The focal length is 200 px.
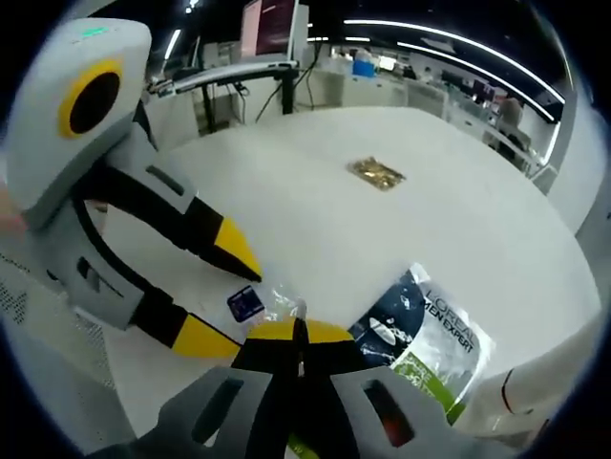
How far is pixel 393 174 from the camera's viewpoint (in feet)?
0.83

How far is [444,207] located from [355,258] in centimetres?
15.6

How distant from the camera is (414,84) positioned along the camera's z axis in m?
1.24

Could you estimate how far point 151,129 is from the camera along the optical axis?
1.20 metres

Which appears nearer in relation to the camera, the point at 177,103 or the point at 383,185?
the point at 383,185

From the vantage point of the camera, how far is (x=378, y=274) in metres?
0.15

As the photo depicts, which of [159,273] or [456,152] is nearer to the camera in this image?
[159,273]

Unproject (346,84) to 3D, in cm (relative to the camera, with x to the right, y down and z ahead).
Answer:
(59.2, -196.9, 217.0)

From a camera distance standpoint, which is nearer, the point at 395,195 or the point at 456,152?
the point at 395,195

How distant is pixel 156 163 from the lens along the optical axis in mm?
87

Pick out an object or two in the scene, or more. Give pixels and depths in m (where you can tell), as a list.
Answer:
- white tube (535, 391)
- table (315, 191): 0.218 m
- blue label (246, 305): 0.129 m
- small gold packet (374, 172): 0.252 m

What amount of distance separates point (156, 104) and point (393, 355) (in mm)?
1914

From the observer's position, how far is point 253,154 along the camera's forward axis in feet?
0.92

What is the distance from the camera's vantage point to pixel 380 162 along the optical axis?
27.7cm

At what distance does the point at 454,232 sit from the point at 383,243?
0.10 m

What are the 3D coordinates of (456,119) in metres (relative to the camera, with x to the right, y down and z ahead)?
(1.584, -1.142, 1.376)

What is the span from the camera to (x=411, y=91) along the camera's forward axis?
1311mm

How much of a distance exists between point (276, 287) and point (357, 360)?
8.7cm
